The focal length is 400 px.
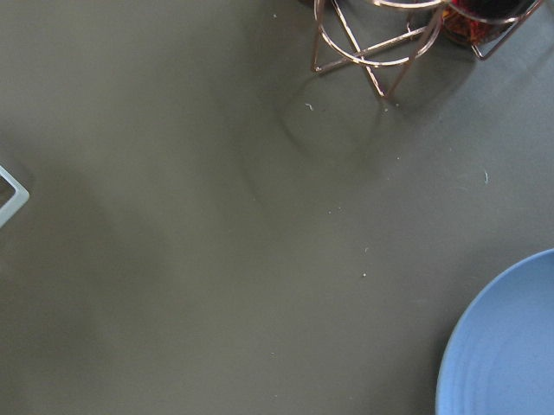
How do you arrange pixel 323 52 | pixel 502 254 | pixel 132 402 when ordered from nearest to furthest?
pixel 132 402 < pixel 502 254 < pixel 323 52

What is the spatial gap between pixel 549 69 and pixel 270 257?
0.277m

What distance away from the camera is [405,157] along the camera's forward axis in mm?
315

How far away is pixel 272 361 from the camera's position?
28.6 centimetres

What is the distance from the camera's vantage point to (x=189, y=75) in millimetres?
328

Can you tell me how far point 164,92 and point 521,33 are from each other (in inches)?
11.88

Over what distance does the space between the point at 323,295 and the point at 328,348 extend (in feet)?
0.124

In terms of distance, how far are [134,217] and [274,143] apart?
0.399ft

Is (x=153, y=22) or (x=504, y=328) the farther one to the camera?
(x=153, y=22)

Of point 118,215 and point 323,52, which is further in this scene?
point 323,52

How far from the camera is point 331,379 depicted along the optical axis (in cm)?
28.4

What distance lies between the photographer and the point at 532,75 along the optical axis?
32.9 cm

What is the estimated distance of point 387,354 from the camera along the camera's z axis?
0.288 m

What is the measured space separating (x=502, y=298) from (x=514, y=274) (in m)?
0.019

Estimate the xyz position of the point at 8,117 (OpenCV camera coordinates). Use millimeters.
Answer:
(-215, -74, 320)

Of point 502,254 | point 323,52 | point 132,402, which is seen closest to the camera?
point 132,402

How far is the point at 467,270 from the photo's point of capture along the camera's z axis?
30.0 cm

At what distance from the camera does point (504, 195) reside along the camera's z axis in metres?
0.310

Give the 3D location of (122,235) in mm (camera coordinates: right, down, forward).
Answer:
(-116, 19, 303)

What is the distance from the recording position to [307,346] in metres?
0.288

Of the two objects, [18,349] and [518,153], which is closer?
[18,349]

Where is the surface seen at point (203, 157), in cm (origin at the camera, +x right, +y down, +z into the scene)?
(-5.7, -4.1, 31.4)

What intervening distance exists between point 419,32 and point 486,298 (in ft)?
0.716
